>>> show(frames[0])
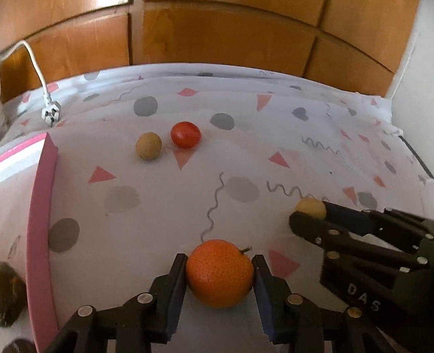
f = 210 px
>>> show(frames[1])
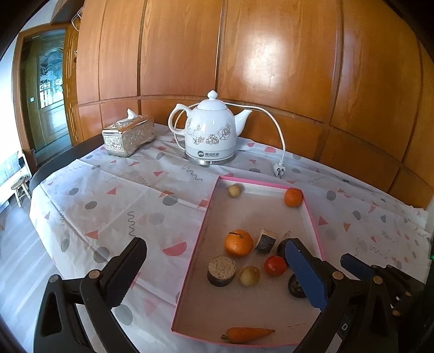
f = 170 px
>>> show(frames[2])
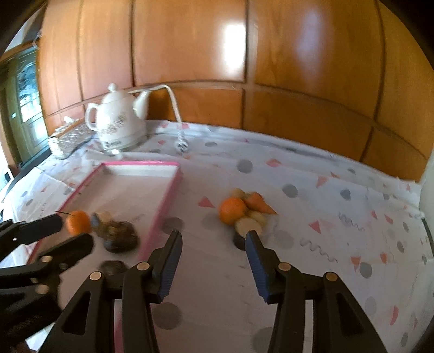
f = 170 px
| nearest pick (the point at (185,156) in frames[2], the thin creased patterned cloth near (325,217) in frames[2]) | the thin creased patterned cloth near (325,217) in frames[2] |
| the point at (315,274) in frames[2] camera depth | 16.3 centimeters |
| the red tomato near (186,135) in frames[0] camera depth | 19.7 centimeters |
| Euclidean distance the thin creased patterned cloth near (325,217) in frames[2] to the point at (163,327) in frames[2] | 28.4 centimeters |
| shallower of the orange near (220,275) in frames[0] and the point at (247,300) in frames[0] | the orange near (220,275) in frames[0] |
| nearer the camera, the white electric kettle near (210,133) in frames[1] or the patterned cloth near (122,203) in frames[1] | the patterned cloth |
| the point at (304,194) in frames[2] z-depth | 27.7 centimeters |
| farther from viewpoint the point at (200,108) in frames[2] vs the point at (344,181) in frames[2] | the point at (200,108) in frames[2] |
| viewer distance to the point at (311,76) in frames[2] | 28.6 centimeters |
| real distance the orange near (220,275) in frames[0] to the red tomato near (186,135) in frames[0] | 14.4 centimeters |
